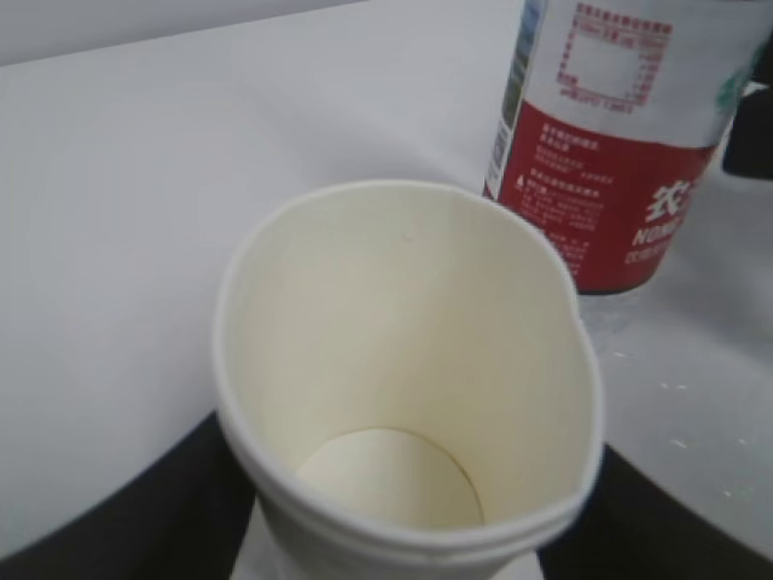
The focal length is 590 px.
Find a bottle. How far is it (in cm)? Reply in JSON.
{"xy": [616, 181], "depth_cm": 15.2}
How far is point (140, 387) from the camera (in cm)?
18.1
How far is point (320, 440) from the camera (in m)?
0.156
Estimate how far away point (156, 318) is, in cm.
20.3
